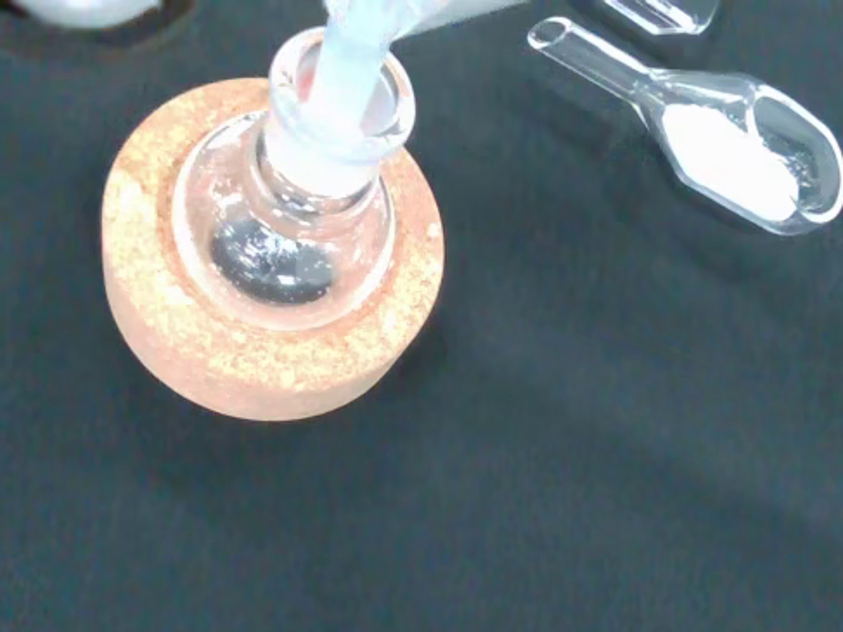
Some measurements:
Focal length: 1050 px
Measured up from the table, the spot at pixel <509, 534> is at 0.0 centimetres.
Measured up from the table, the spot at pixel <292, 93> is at 8.7 centimetres.
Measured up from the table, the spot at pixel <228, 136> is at 4.1 centimetres.
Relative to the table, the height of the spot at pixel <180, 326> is 2.8 centimetres.
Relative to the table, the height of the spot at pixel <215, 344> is 2.8 centimetres.
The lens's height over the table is 26.0 centimetres.
